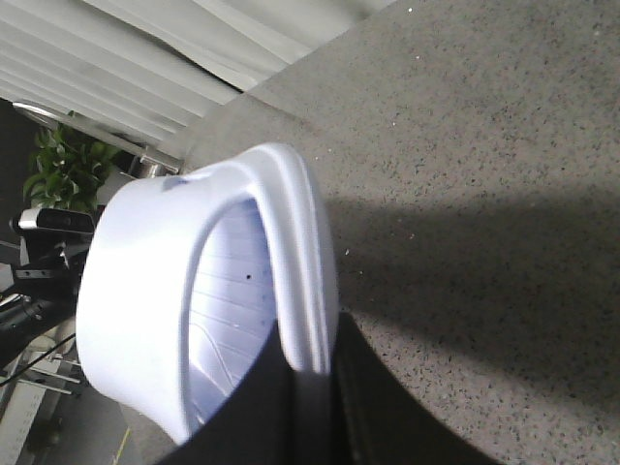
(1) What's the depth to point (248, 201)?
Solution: 14.0 centimeters.
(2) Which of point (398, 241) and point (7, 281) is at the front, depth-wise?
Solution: Point (398, 241).
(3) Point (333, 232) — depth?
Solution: 47.1 centimeters.
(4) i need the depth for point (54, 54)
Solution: 110.3 centimeters.
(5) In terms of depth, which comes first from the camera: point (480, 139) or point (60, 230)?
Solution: Point (480, 139).
